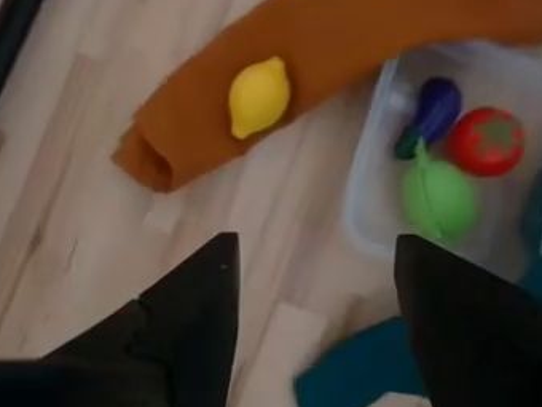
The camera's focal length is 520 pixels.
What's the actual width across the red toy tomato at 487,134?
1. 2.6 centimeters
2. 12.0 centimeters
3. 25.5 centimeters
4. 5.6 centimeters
4. 5.6 centimeters
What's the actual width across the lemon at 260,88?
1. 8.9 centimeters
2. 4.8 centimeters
2. 4.8 centimeters
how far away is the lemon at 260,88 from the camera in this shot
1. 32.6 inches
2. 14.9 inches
2. 14.9 inches
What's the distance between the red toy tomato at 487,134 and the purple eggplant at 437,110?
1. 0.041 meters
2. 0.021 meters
1. 0.041 meters
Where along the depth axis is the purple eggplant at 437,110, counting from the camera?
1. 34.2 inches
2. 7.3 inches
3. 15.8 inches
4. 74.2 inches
3. 15.8 inches
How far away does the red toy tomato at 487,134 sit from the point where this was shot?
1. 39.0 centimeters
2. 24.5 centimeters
1. 39.0 centimeters
